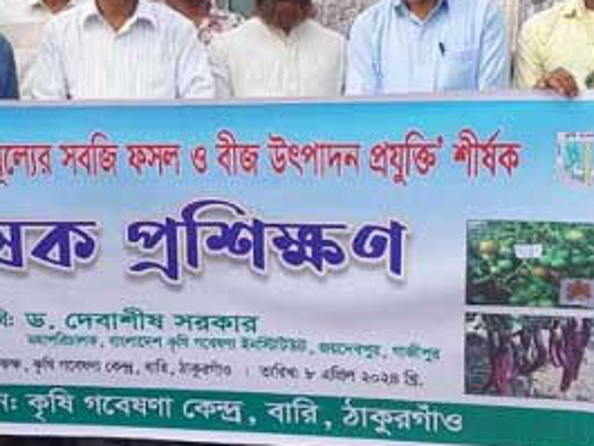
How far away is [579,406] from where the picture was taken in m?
4.67

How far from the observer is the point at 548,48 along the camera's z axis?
4867 mm

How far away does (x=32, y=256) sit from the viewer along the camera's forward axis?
4.74m

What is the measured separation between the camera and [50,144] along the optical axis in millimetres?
4679

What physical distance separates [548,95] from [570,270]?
24.1 inches

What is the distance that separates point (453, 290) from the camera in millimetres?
4646

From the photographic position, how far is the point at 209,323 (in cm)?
473

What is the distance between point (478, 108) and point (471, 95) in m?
0.05

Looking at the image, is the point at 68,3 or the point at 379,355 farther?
the point at 68,3

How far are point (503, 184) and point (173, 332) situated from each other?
4.26 ft

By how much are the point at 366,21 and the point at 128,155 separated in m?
1.11

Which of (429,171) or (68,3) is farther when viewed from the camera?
(68,3)

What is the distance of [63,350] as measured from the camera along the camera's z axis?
477 centimetres

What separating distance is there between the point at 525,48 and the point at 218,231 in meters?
1.36

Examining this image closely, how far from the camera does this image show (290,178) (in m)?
4.66

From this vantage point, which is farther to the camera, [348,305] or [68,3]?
[68,3]

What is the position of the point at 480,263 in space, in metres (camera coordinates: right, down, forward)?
(0.64, 0.14, 4.62)

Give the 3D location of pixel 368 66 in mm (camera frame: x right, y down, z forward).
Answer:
(274, -609, 5015)

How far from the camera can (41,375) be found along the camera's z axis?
189 inches

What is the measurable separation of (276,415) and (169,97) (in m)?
1.27

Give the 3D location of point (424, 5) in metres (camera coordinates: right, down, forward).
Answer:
(0.49, -0.84, 5.00)
